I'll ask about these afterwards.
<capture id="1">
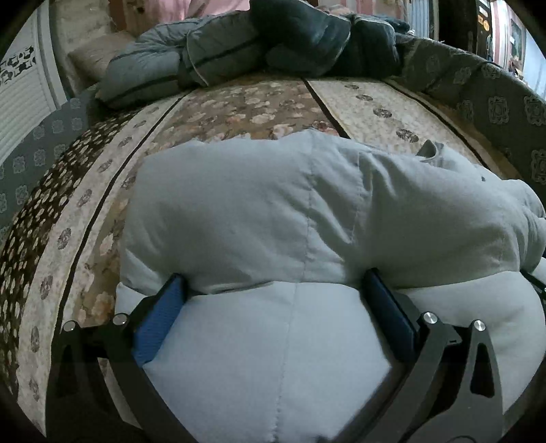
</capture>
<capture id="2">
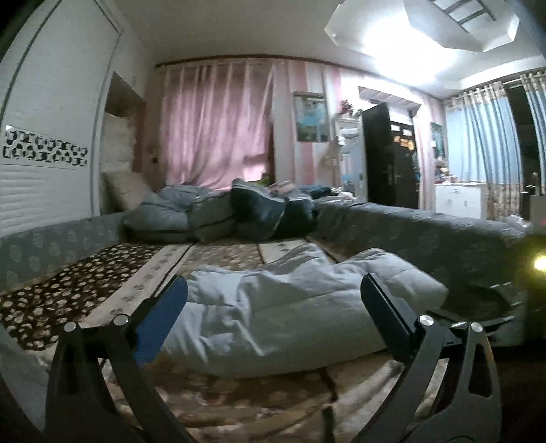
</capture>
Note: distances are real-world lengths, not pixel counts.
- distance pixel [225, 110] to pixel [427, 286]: 240.6 cm
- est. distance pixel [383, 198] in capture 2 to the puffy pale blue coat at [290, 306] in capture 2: 258.9 cm
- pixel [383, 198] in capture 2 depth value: 246.7 cm
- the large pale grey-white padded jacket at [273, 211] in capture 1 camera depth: 10.5 cm
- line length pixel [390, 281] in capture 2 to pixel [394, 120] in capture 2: 363.7 cm
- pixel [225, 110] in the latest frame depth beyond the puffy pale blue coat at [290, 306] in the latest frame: 180.0 cm
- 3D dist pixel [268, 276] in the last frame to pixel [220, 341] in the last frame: 15.9 cm
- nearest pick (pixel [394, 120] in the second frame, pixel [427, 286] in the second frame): pixel [427, 286] in the second frame
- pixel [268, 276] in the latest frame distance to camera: 40.2 cm
